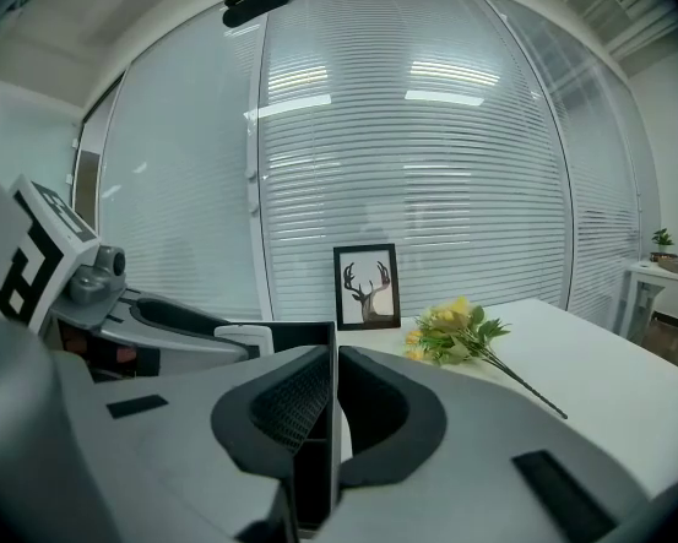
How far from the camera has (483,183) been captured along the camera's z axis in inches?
15.95

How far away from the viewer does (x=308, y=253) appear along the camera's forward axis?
0.48m

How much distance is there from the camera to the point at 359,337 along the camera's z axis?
15.68 inches

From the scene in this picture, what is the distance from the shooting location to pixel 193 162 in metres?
0.46

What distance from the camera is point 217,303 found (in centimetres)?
53.3

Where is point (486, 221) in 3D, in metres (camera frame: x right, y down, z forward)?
(0.409, -0.133, 0.424)

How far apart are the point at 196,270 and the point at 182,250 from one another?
9.5 cm

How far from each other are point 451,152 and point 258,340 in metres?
0.59

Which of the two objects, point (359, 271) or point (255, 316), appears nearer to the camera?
point (359, 271)

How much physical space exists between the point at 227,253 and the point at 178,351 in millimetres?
501

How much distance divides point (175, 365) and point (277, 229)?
44.1cm

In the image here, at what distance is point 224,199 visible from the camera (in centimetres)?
47.2

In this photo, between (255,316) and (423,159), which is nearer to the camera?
(423,159)

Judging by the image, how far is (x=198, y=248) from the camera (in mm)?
508

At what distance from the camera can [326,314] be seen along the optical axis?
1.654 feet

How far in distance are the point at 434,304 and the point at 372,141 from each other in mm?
470

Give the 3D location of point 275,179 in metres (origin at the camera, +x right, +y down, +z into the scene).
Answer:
(-0.174, -0.250, 0.452)

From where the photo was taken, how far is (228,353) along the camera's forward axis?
0.11 metres

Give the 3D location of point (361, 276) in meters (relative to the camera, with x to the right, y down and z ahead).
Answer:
(0.053, 0.012, 0.437)

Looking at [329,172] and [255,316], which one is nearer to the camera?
[329,172]

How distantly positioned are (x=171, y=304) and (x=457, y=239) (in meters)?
0.57
